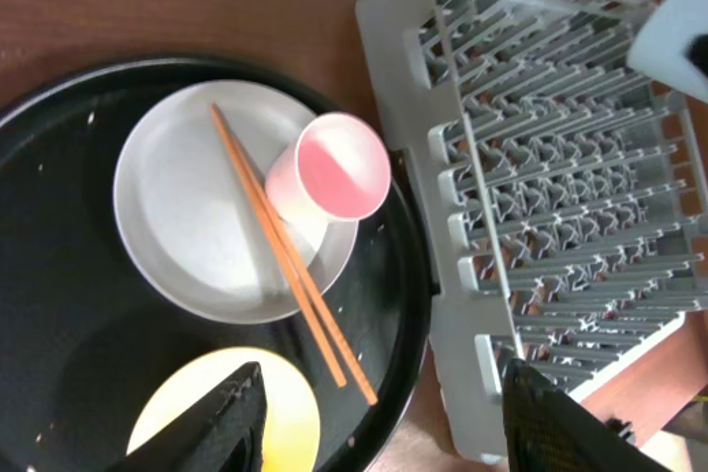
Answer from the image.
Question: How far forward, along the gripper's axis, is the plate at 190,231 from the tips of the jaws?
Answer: 8.8 inches

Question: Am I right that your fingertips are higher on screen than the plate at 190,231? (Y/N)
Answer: N

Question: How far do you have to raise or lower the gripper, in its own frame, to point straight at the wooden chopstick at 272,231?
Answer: down by 3.3 inches

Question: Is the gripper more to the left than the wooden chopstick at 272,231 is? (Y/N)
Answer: N

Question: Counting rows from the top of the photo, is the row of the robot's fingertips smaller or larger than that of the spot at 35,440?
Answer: smaller

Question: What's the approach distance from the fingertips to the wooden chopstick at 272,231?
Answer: 9.4 inches

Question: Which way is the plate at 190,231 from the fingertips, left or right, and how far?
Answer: left by 5.8 inches

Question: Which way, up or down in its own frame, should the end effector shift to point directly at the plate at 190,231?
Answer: down

